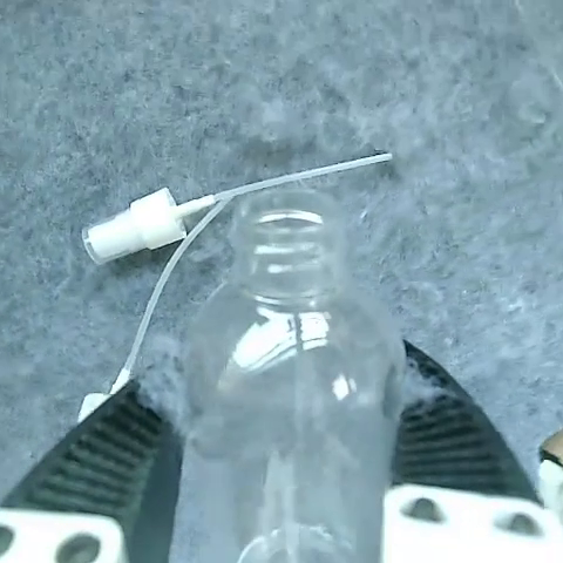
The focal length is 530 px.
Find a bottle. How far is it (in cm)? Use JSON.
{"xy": [318, 434], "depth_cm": 11.2}
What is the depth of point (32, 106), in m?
0.239
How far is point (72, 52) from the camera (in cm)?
23.7
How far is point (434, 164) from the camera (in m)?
0.237
